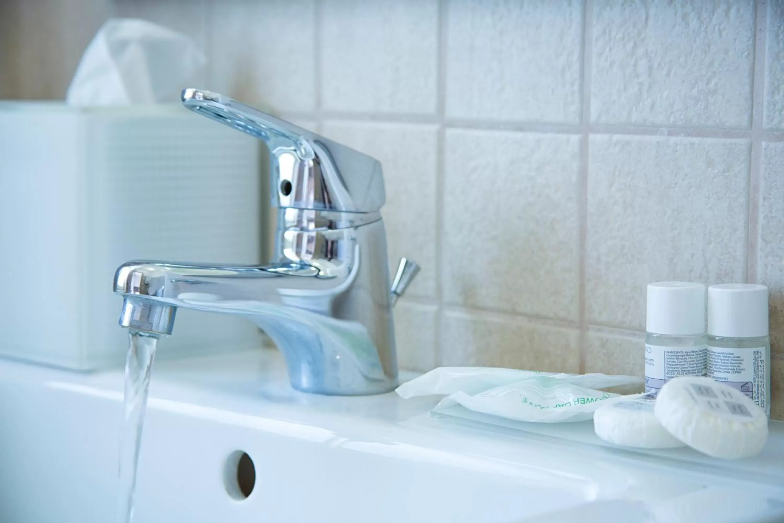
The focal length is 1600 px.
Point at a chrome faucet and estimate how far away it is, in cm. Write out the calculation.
Pixel: (303, 267)
Edges: (192, 89), (366, 392)
Apparent size = sqrt((366 - 192)^2 + (392 - 89)^2) = 349 px
Physical size: about 18.4 cm
Depth = focal length * physical size / apparent size = 1600 * 18.4 / 349 = 84.4 cm
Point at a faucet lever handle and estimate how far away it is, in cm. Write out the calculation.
Pixel: (299, 158)
Edges: (183, 91), (381, 205)
Apparent size = sqrt((381 - 183)^2 + (205 - 91)^2) = 228 px
Physical size: about 11.9 cm
Depth = focal length * physical size / apparent size = 1600 * 11.9 / 228 = 83.5 cm
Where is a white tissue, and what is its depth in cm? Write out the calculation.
Pixel: (135, 65)
Edges: (70, 82), (201, 51)
Apparent size = sqrt((201 - 70)^2 + (82 - 51)^2) = 135 px
Physical size: about 8.3 cm
Depth = focal length * physical size / apparent size = 1600 * 8.3 / 135 = 98.4 cm
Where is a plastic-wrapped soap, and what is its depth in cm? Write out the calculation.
Pixel: (712, 417)
Edges: (658, 395), (767, 440)
Apparent size = sqrt((767 - 658)^2 + (440 - 395)^2) = 118 px
Physical size: about 5.2 cm
Depth = focal length * physical size / apparent size = 1600 * 5.2 / 118 = 70.5 cm
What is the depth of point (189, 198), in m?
0.946
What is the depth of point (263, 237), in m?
1.007
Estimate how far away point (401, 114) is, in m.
0.920
